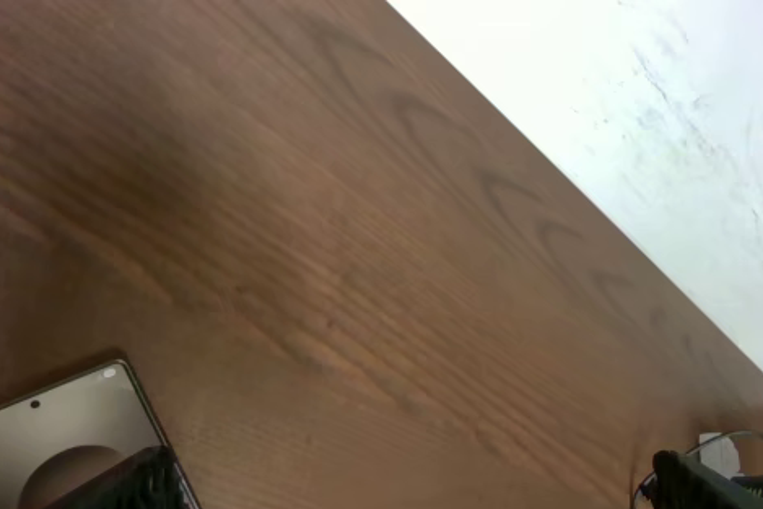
I need the approach-axis distance from the fingertips to the phone at (5,461).
A) 9.1 cm
B) 19.4 cm
A)
Does the end effector have to travel left to line up with the phone at (5,461)?
A) Yes
B) No
A)
